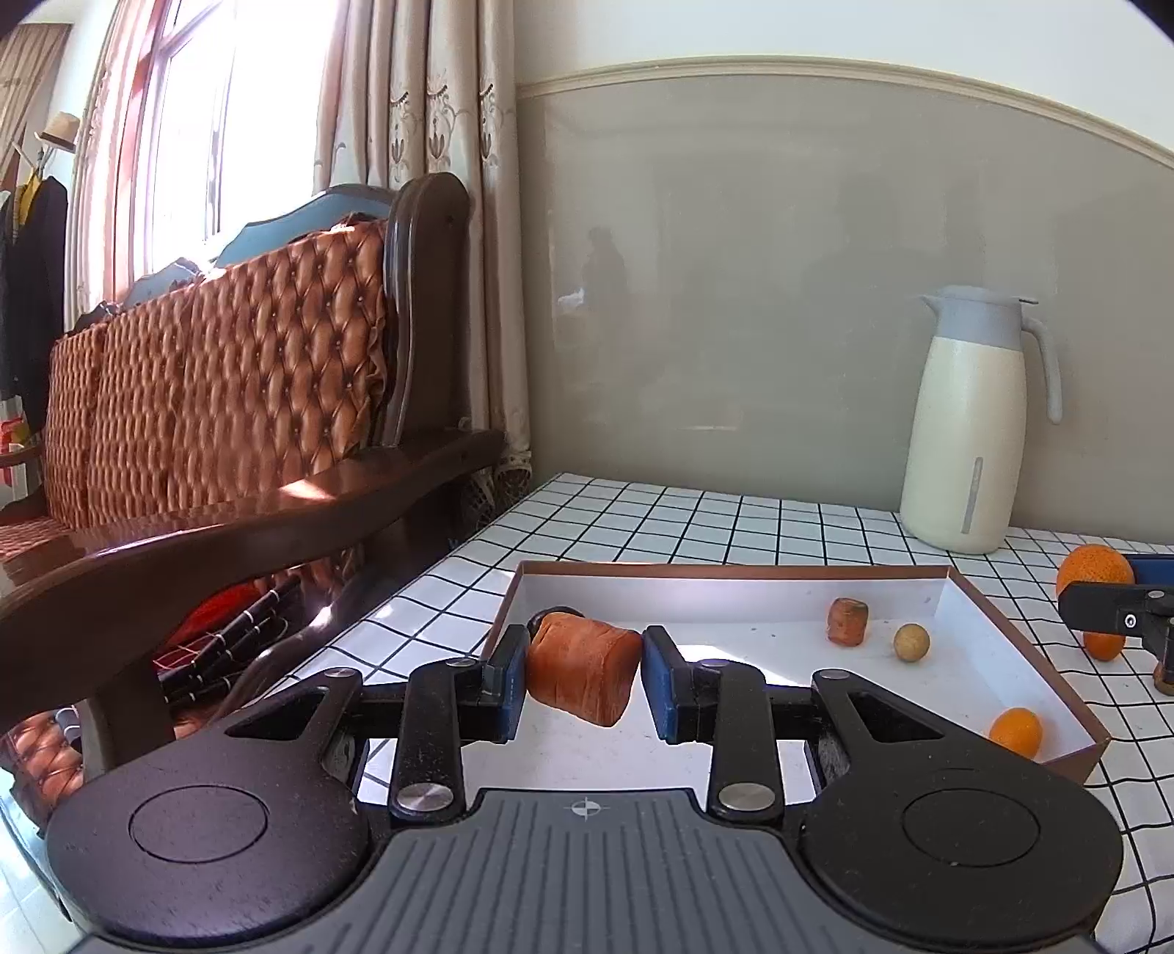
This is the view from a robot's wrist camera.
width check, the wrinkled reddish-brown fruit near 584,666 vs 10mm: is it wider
yep
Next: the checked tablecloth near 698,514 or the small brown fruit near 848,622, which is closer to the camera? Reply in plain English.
The small brown fruit is the nearer one.
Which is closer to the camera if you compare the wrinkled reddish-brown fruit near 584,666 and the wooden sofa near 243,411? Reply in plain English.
the wrinkled reddish-brown fruit
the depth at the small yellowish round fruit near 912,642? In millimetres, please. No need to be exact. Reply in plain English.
Roughly 305mm from the viewpoint.
